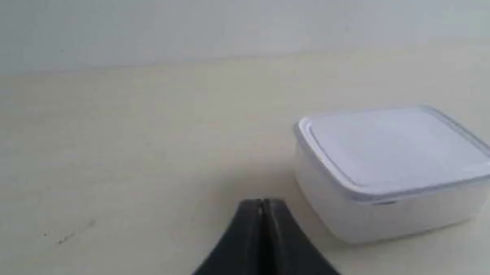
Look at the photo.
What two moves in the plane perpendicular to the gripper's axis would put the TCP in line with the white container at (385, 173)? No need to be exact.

right by 0.11 m, down by 0.09 m

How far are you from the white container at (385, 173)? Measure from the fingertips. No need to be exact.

0.26 m

